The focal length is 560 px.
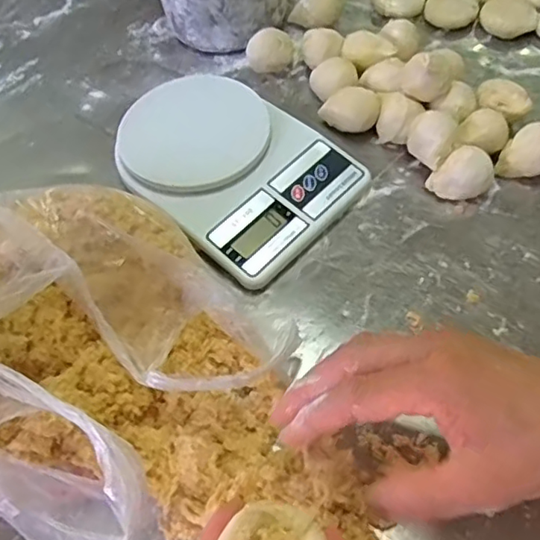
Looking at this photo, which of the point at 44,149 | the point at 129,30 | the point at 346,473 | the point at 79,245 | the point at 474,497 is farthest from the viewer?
the point at 129,30

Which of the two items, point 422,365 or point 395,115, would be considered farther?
point 395,115

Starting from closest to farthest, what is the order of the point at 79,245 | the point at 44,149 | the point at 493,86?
1. the point at 79,245
2. the point at 493,86
3. the point at 44,149

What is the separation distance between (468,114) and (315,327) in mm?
242

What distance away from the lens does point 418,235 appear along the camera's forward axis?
472mm

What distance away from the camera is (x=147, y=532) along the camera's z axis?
36.1 cm

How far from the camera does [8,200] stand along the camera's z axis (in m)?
0.394

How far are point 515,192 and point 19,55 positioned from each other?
54.1cm

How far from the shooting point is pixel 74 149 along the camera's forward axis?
0.557m

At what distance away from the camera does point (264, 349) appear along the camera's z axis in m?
0.388

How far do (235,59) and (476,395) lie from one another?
18.10 inches

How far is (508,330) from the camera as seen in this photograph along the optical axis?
41.9 cm

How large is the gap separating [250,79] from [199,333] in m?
0.308

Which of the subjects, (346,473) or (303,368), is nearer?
(346,473)

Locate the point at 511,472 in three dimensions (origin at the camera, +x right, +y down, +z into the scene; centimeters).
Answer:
(10.9, 9.1, 25.4)

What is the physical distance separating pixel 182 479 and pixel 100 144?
34.8cm

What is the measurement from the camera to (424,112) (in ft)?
1.610

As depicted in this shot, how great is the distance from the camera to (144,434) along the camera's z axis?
0.369 m

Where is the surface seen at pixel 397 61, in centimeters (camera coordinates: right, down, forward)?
(11.9, -19.6, 52.8)

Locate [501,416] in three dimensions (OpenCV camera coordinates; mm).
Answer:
(106, 67, 256)

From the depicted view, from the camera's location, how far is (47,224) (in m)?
0.386

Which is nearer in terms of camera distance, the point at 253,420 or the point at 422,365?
the point at 422,365
